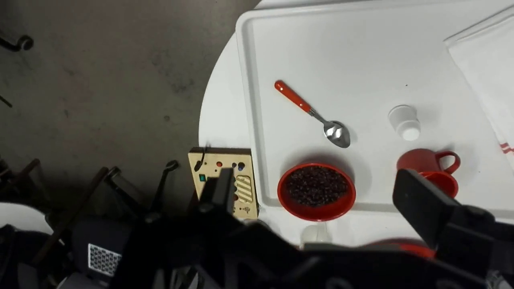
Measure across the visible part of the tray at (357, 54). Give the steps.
True size: about 43.8 cm
Edges: (247, 110), (480, 108)
Size in the image = sqrt((480 - 247)^2 + (110 - 108)^2) = 233 px
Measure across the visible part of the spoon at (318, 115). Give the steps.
True size: about 17.3 cm
Edges: (290, 88), (349, 145)
Size in the image = sqrt((349 - 290)^2 + (145 - 88)^2) = 82 px
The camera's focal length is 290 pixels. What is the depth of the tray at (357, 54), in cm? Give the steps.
Depth = focal length * true size / size in the image = 290 * 43.8 / 233 = 54.5 cm
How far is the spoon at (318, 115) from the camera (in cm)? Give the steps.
Depth = focal length * true size / size in the image = 290 * 17.3 / 82 = 61.2 cm
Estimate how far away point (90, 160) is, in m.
2.05
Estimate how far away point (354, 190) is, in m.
0.65
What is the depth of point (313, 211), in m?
0.71
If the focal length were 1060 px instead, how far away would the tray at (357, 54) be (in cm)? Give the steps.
Depth = focal length * true size / size in the image = 1060 * 43.8 / 233 = 199.3 cm
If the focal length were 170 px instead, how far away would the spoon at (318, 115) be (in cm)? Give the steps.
Depth = focal length * true size / size in the image = 170 * 17.3 / 82 = 35.9 cm
